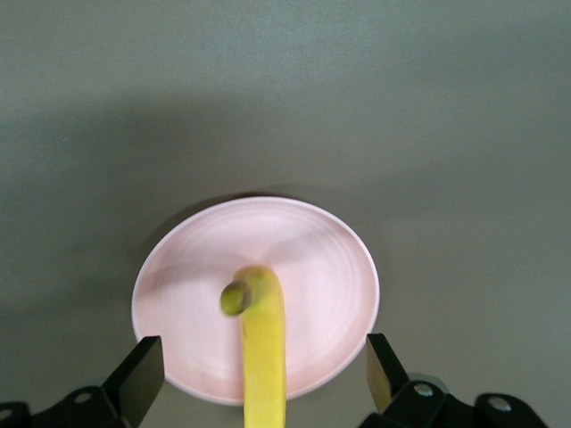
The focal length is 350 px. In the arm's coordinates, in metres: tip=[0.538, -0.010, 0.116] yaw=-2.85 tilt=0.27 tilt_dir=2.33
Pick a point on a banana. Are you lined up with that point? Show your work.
Banana: at (264, 357)
Where the gripper would land: (253, 242)
Offset right in the image ≈ 0.002 m
Offset up in the image ≈ -0.070 m
Image right, in the arm's axes = (cos(yaw), sin(yaw)) = (cos(-2.85), sin(-2.85)) = (-0.958, -0.287)
Image up, in the arm's axes = (-sin(yaw), cos(yaw)) = (0.287, -0.958)
Move = offset right × image right + offset up × image up = 0.002 × (-0.958, -0.287) + (-0.070) × (0.287, -0.958) = (-0.022, 0.066) m
Target = tip + move = (0.538, -0.010) + (-0.022, 0.066) = (0.516, 0.056) m
Distance to move = √((-0.022)² + 0.066²) = 0.070 m
Lined up (within 0.02 m)? 0.070 ≥ 0.02, so no
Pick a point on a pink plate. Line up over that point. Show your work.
Pink plate: at (330, 267)
Where the gripper would land: (253, 242)
Offset right in the image ≈ 0.061 m
Offset up in the image ≈ -0.027 m
Image right, in the arm's axes = (cos(yaw), sin(yaw)) = (cos(-2.85), sin(-2.85)) = (-0.958, -0.287)
Image up, in the arm's axes = (-sin(yaw), cos(yaw)) = (0.287, -0.958)
Move = offset right × image right + offset up × image up = 0.061 × (-0.958, -0.287) + (-0.027) × (0.287, -0.958) = (-0.066, 0.008) m
Target = tip + move = (0.538, -0.010) + (-0.066, 0.008) = (0.472, -0.002) m
Distance to move = √((-0.066)² + 0.008²) = 0.066 m
Lined up already (within 0.02 m)? 0.066 ≥ 0.02, so no
